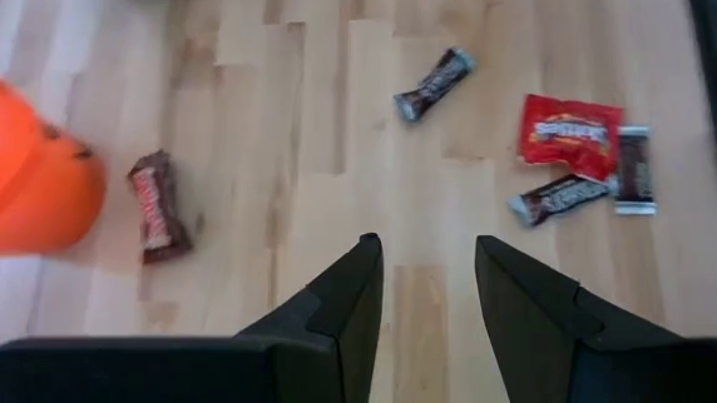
[request] In the picture, would the orange bucket located at x=45, y=167 be moved right or left to get to the red packet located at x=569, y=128?
[reply] right
[request] Can you confirm whether the red packet is wider than 1.7 inches?
[reply] yep
